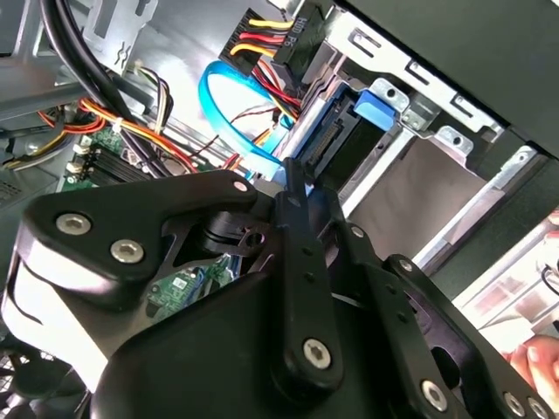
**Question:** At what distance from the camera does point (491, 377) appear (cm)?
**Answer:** 8.1 cm.

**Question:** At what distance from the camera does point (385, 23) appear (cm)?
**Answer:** 11.7 cm.

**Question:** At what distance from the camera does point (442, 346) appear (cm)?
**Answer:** 9.8 cm.

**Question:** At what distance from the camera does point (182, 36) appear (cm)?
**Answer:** 28.0 cm.

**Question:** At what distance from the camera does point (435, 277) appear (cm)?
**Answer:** 15.8 cm.

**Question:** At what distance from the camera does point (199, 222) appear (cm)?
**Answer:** 10.6 cm.

